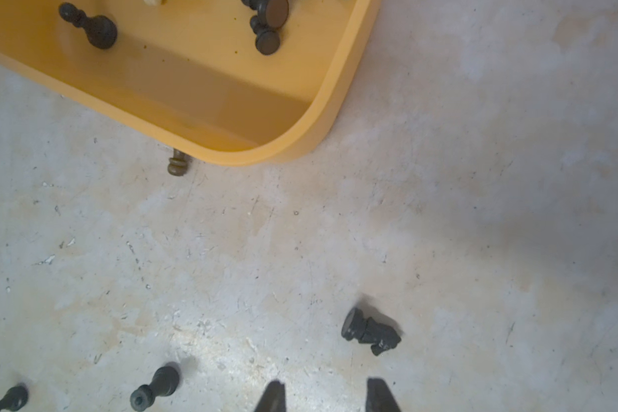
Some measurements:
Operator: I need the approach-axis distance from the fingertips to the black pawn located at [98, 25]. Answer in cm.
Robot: 18.7
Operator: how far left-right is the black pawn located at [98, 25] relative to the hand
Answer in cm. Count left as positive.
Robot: +15.8
